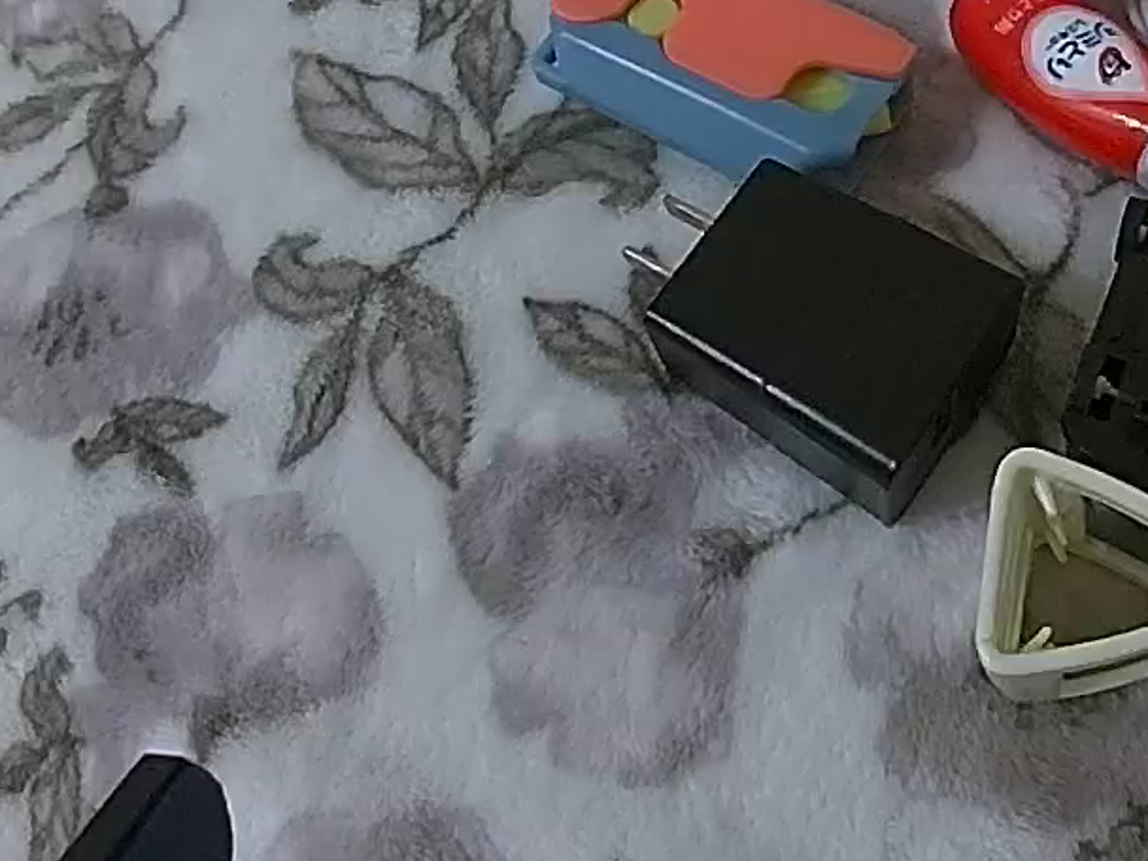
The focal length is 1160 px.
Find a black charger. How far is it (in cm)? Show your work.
Position in the image: (837, 340)
Endpoints: (749, 429), (893, 214)
Size in the image = √((893 - 749)² + (429 - 214)²) = 259 px
Physical size ≈ 4.1 cm
Depth = focal length × physical size / size in the image = 1160 × 4.1 / 259 = 18.4 cm
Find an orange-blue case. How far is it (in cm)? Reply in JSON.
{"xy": [720, 51], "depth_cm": 20.2}
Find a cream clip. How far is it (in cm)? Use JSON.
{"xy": [1116, 586], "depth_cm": 16.5}
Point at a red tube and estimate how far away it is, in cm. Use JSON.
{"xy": [1097, 76], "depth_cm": 19.0}
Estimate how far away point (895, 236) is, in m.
0.181
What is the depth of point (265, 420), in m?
0.207
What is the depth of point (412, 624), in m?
0.192
